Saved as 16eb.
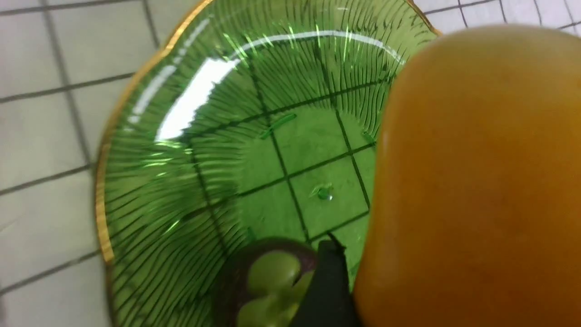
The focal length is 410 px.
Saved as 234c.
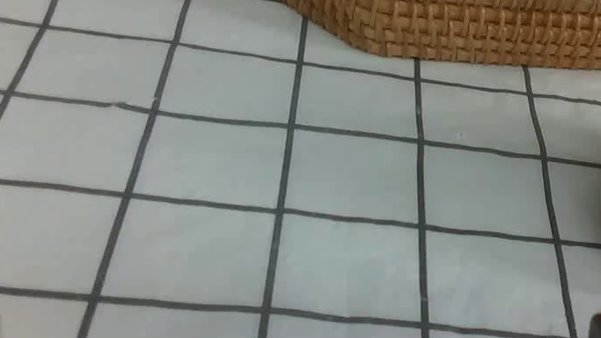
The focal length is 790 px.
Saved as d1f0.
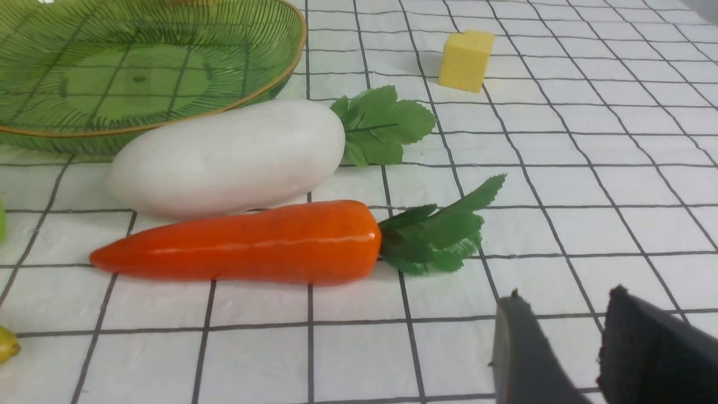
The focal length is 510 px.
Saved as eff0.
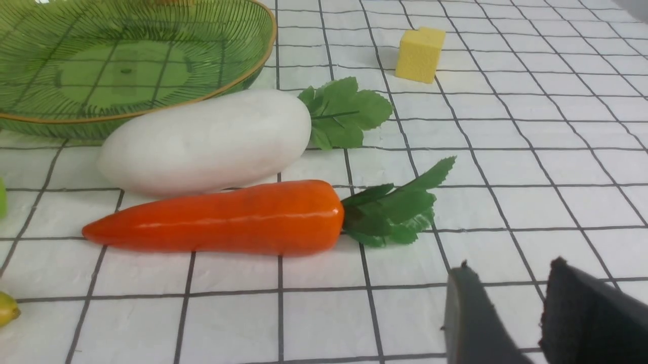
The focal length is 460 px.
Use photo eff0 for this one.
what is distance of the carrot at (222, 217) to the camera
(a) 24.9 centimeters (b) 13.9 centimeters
a
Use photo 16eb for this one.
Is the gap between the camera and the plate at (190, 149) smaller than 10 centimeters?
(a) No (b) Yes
a
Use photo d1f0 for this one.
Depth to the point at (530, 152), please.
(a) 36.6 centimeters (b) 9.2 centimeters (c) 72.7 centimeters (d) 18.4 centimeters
a
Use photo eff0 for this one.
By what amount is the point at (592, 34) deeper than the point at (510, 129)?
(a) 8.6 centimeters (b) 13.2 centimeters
b
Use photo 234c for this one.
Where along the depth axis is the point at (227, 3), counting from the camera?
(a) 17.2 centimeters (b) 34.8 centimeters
b
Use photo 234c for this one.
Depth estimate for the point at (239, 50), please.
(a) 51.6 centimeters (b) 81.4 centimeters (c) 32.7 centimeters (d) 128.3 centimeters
c
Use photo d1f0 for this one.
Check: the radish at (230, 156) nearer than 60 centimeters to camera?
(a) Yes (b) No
a
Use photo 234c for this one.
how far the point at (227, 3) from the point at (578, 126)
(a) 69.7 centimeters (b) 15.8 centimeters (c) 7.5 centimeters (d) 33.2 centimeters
b
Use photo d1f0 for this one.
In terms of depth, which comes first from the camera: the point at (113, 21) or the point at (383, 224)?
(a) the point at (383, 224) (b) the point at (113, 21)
a
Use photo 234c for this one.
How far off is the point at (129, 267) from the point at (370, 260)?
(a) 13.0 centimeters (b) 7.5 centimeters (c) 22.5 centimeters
b
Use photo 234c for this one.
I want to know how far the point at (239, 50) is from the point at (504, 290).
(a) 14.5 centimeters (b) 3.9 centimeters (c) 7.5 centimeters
a
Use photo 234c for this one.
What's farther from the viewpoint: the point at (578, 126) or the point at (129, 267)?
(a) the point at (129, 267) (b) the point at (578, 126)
b
